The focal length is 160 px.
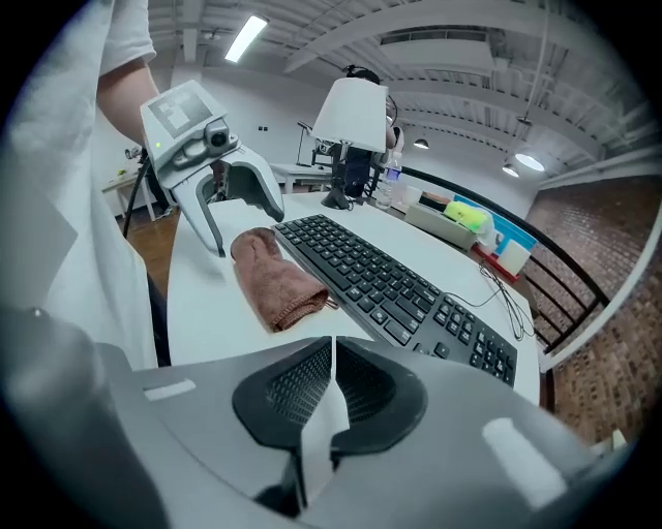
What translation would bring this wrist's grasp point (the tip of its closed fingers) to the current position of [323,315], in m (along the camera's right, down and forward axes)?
(-0.004, 0.005, 0.060)

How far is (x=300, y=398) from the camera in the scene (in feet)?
0.216

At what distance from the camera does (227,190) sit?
0.174 meters

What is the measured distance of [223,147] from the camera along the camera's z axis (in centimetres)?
12.9

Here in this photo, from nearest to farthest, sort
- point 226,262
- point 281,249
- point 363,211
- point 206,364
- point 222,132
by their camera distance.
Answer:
point 206,364 → point 222,132 → point 226,262 → point 281,249 → point 363,211

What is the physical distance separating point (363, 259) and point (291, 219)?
8.34 inches

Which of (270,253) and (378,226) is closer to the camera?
(270,253)

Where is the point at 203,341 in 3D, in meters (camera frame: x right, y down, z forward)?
(-0.126, 0.076, 0.116)

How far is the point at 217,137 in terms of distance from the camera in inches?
4.47

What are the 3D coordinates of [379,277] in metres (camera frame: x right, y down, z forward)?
(0.062, 0.020, 0.206)

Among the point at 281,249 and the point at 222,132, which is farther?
the point at 281,249

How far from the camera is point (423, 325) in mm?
153

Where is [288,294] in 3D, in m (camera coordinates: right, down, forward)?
(-0.042, 0.030, 0.142)

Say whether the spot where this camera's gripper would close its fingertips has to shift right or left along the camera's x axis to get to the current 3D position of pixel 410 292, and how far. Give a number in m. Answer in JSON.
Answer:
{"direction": "right", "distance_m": 0.105}

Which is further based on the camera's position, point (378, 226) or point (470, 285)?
point (378, 226)

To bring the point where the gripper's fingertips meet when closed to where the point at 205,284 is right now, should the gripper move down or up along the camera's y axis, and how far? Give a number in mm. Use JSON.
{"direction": "up", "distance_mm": 25}

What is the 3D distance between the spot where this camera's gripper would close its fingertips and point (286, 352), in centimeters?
3.7

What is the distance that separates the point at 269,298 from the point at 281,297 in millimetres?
14

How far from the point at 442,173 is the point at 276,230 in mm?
5243

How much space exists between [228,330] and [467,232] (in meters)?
0.599

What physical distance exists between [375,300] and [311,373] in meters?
0.116

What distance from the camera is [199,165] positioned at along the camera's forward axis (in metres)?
0.123

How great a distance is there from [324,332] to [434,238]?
0.442 meters

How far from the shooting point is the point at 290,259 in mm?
233

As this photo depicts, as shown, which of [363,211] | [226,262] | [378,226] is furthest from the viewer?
[363,211]

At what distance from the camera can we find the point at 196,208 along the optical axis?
0.125 metres

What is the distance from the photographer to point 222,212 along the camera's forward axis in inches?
13.57
